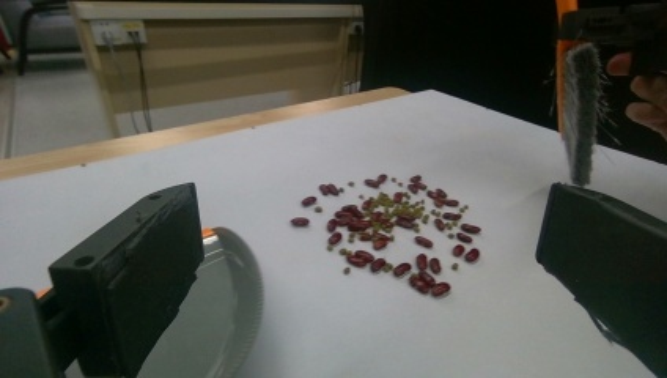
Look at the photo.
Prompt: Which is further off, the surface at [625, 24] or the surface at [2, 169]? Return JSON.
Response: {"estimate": "surface at [2, 169]"}

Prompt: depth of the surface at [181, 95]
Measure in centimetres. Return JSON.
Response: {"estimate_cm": 144.4}

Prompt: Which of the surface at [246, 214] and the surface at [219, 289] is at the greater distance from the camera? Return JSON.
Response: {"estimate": "surface at [246, 214]"}

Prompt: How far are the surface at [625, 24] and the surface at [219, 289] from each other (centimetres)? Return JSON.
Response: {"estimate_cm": 37.0}

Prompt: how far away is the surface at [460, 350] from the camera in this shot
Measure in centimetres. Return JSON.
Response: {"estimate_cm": 20.5}

